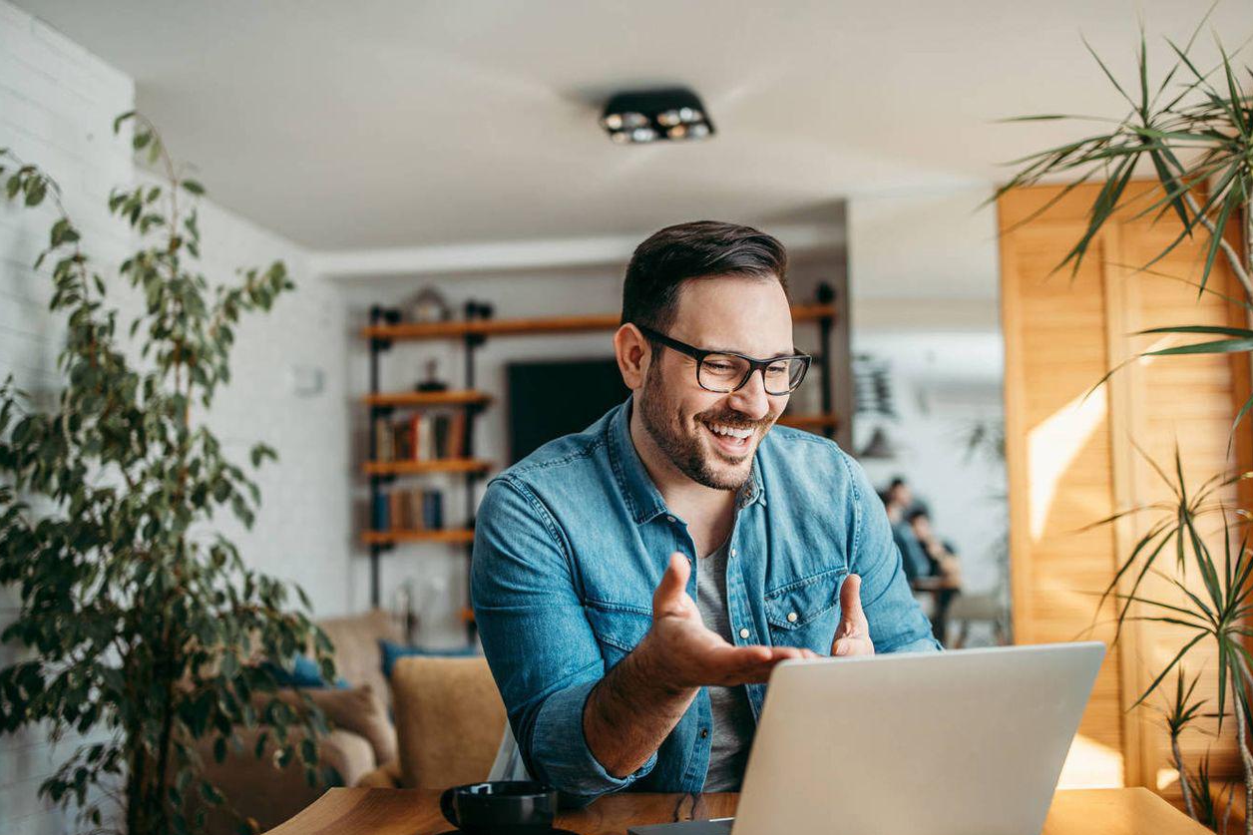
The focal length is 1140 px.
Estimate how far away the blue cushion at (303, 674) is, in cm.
371.1
